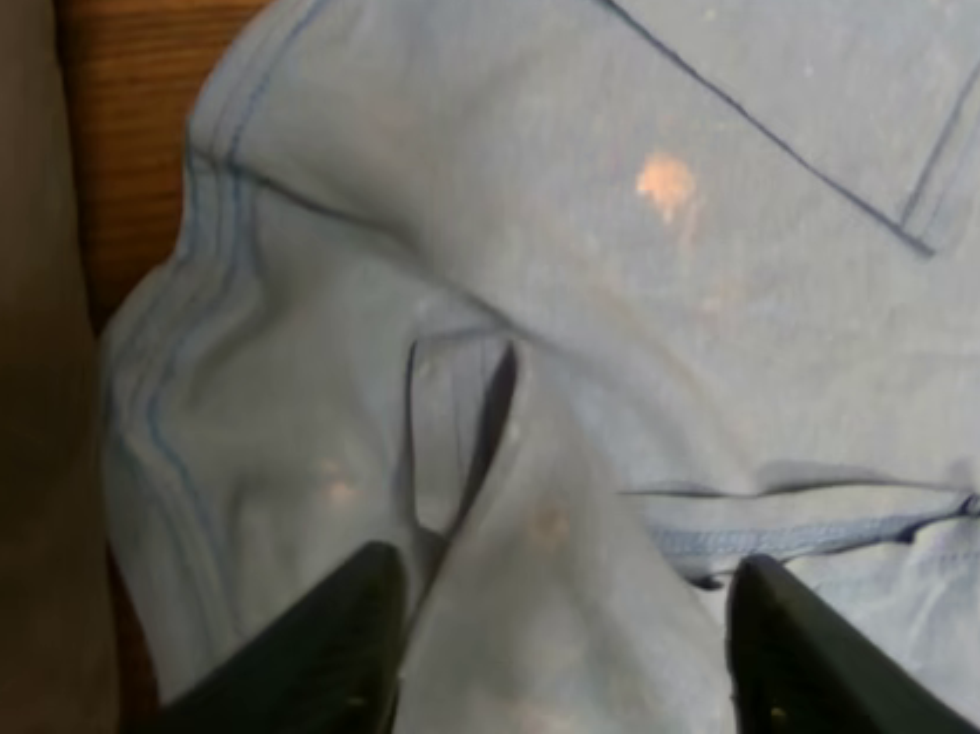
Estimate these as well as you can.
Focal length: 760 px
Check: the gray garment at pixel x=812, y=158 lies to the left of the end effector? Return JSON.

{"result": false}

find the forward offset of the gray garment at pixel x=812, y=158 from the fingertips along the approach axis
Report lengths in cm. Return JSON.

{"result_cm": 11.3}

